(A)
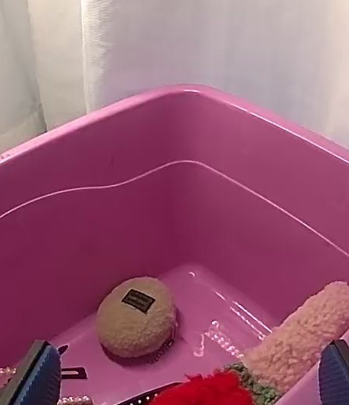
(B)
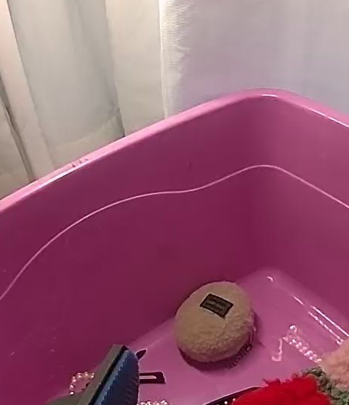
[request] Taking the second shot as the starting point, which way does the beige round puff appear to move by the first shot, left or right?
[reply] left
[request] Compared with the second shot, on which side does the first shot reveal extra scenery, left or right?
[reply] right
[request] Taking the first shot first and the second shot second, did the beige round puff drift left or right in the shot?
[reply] right
